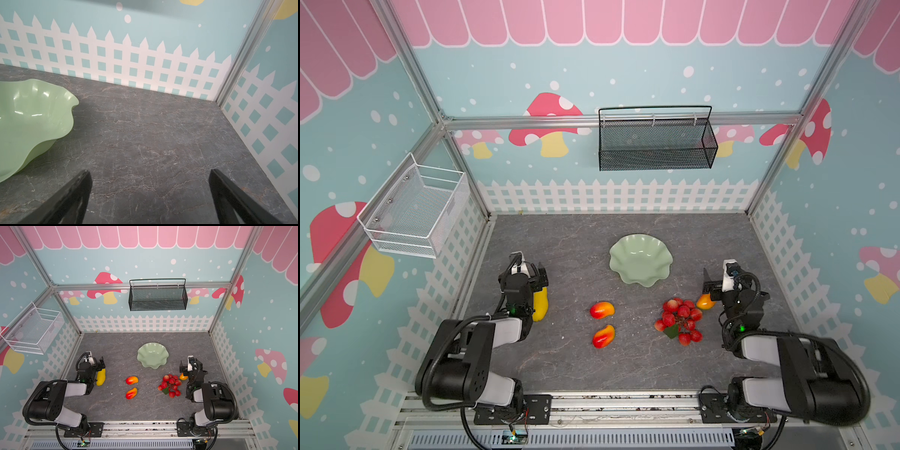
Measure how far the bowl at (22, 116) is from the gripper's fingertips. roughly 32.5 centimetres
